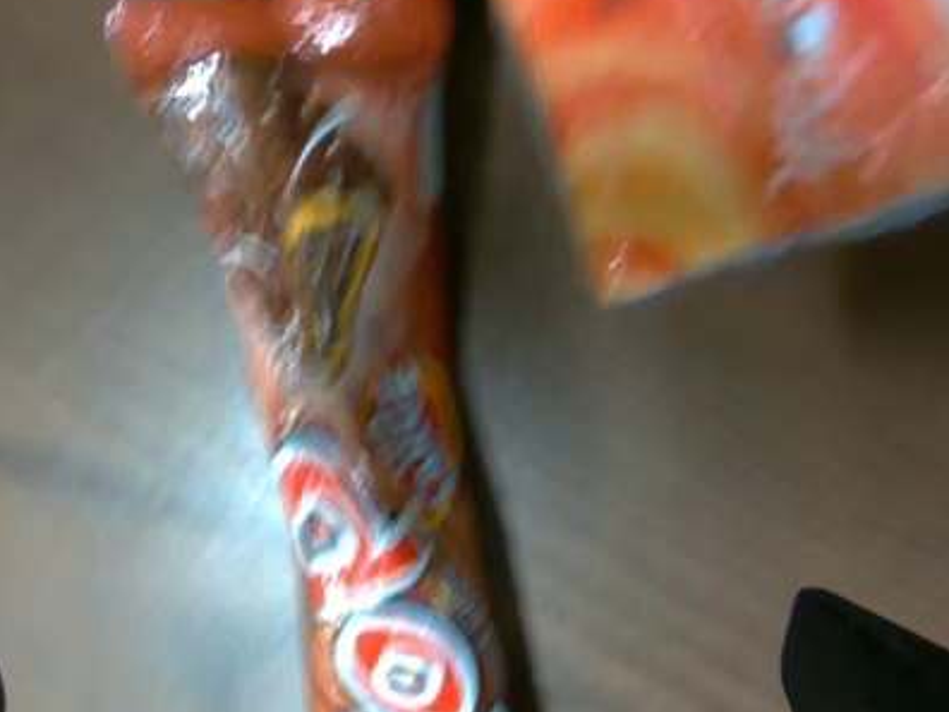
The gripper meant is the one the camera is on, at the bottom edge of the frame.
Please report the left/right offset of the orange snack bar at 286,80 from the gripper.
Left 1.3 cm.
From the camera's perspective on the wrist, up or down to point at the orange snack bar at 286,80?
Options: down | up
up
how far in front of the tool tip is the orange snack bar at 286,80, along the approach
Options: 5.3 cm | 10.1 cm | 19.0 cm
5.3 cm
